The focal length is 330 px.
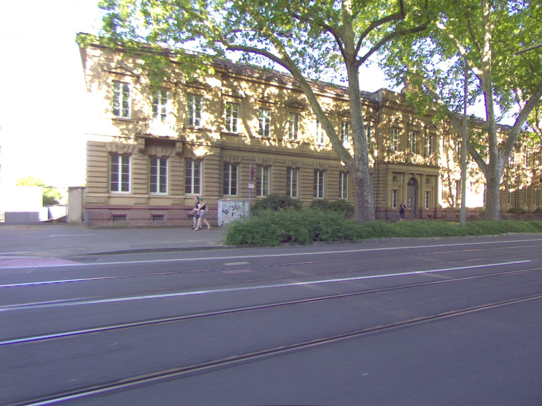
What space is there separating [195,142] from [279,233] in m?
11.9

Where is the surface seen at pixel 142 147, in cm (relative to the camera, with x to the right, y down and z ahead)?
(-778, -327, 2098)

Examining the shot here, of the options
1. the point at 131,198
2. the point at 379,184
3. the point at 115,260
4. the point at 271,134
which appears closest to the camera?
the point at 115,260

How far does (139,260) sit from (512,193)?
4506cm

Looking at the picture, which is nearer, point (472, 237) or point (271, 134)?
point (472, 237)

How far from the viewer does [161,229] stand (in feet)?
55.0

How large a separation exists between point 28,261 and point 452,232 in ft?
57.9

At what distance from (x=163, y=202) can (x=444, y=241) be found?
1640cm

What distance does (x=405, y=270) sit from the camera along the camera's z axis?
7.31 meters

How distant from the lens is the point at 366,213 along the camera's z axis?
604 inches

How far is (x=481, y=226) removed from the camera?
18517 millimetres

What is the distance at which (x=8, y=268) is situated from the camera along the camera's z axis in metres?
7.53

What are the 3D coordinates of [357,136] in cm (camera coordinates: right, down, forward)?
(402, -297, 1523)

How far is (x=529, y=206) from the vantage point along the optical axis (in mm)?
40167

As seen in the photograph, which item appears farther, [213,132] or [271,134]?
[271,134]

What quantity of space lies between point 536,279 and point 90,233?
609 inches

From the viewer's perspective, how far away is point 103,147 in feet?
66.0

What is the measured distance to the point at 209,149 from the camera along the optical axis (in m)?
22.7

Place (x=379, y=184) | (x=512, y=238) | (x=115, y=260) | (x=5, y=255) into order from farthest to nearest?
1. (x=379, y=184)
2. (x=512, y=238)
3. (x=5, y=255)
4. (x=115, y=260)

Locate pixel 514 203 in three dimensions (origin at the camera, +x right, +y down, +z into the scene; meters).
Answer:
(29.93, 0.00, 39.02)

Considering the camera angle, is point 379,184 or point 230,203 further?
point 379,184

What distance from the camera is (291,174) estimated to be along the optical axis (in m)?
27.3

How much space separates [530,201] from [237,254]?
45.5 m
